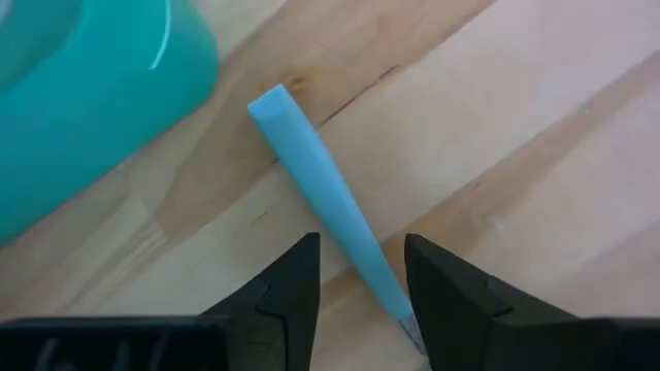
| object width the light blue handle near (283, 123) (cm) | 1.2 |
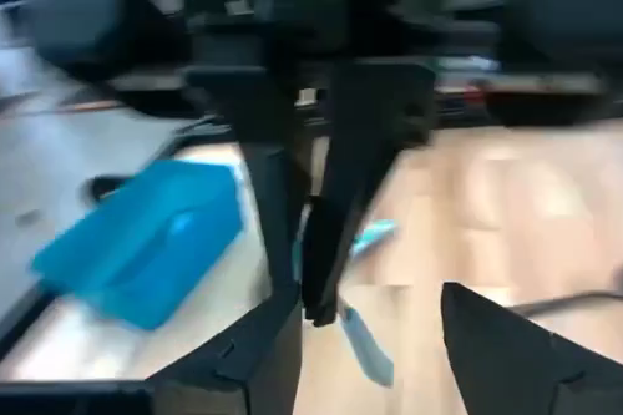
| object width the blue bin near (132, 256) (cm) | 17.6 |
